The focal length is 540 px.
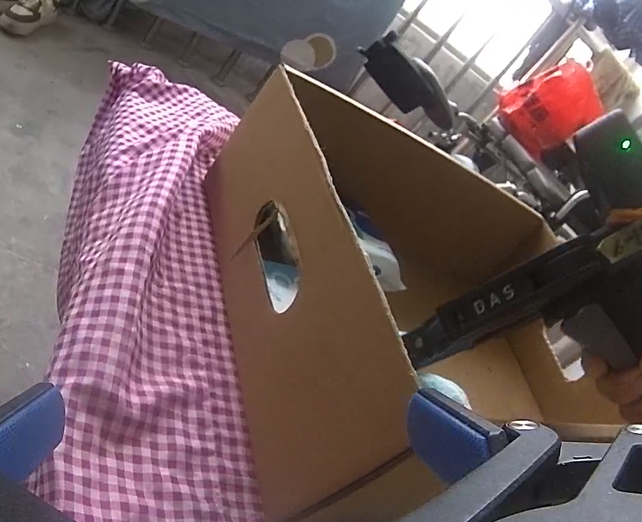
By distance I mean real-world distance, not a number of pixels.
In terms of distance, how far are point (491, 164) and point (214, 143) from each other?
1.295 m

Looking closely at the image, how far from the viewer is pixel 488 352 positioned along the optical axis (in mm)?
508

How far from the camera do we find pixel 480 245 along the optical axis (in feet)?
1.728

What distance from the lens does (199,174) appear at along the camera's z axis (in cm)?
40.5

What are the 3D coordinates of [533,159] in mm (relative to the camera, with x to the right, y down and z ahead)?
(588, -273, 1377)

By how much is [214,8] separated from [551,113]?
41.32 inches

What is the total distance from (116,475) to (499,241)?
0.436 metres

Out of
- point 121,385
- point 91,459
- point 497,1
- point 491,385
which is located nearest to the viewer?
point 91,459

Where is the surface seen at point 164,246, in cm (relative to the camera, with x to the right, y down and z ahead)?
(-9.6, -0.9, 32.4)

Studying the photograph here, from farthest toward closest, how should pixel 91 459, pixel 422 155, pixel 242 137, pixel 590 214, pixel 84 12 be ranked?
pixel 84 12 > pixel 590 214 > pixel 422 155 > pixel 242 137 > pixel 91 459

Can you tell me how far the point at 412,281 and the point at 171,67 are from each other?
54.16 inches

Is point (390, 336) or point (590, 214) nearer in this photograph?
point (390, 336)

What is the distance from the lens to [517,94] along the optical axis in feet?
4.737

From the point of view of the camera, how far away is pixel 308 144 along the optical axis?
294 millimetres

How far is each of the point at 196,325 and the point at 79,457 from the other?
11.5 centimetres

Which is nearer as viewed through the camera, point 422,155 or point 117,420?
point 117,420

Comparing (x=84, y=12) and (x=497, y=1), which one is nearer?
(x=84, y=12)

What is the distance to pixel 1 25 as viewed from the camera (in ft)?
3.853

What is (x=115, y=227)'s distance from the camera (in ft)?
0.968

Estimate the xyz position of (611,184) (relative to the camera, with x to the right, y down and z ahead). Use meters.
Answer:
(0.158, -0.040, 0.258)

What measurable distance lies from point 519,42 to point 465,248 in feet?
5.188

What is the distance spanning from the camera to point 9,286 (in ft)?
2.395

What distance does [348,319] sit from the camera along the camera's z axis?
229 millimetres
